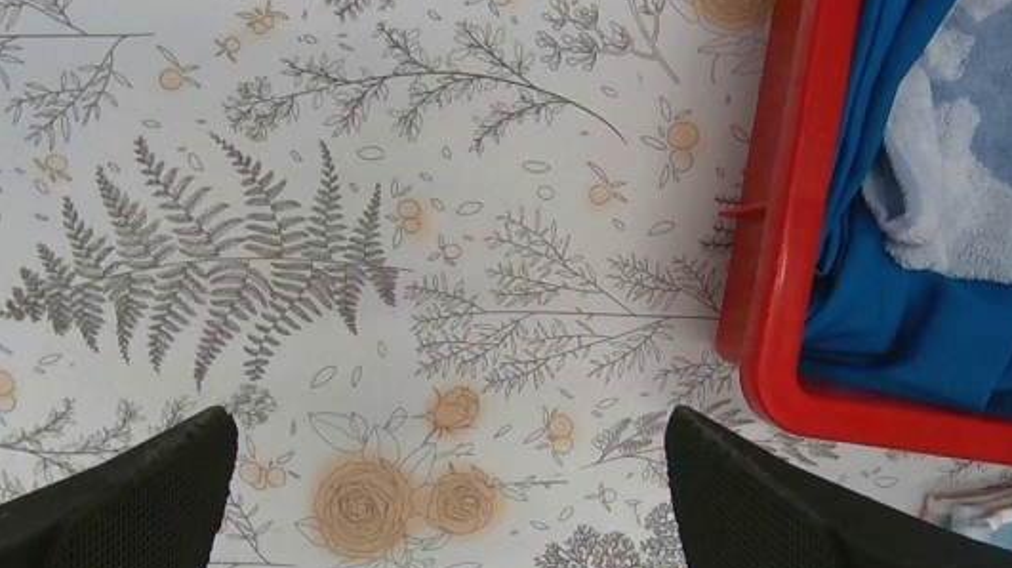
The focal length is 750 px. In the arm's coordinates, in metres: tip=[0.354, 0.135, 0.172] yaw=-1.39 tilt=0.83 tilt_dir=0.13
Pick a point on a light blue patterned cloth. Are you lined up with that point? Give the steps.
Light blue patterned cloth: pixel (963, 197)
Where the gripper would land if it went straight down: (432, 358)
Error right in the image ≈ 0.196 m
Error up in the image ≈ 0.063 m
Image right, in the arm's axes = (cos(yaw), sin(yaw)) = (cos(-1.39), sin(-1.39)) = (0.180, -0.984)
Image up, in the arm's axes = (-sin(yaw), cos(yaw)) = (0.984, 0.180)
Move = error right × image right + error up × image up = 0.196 × (0.180, -0.984) + 0.063 × (0.984, 0.180) = (0.097, -0.182) m
Target = tip + move = (0.354, 0.135) + (0.097, -0.182) = (0.451, -0.047) m
Length of the move = √(0.097² + (-0.182)²) = 0.206 m
Lined up (within 0.02 m)? 0.206 ≥ 0.02, so no
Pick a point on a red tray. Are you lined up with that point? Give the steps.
Red tray: pixel (782, 210)
Where the gripper would land if it went straight down: (432, 358)
Error right in the image ≈ 0.109 m
Error up in the image ≈ 0.052 m
Image right, in the arm's axes = (cos(yaw), sin(yaw)) = (cos(-1.39), sin(-1.39)) = (0.180, -0.984)
Image up, in the arm's axes = (-sin(yaw), cos(yaw)) = (0.984, 0.180)
Move = error right × image right + error up × image up = 0.109 × (0.180, -0.984) + 0.052 × (0.984, 0.180) = (0.071, -0.098) m
Target = tip + move = (0.354, 0.135) + (0.071, -0.098) = (0.425, 0.037) m
Length of the move = √(0.071² + (-0.098)²) = 0.121 m
Lined up (within 0.02 m)? 0.121 ≥ 0.02, so no
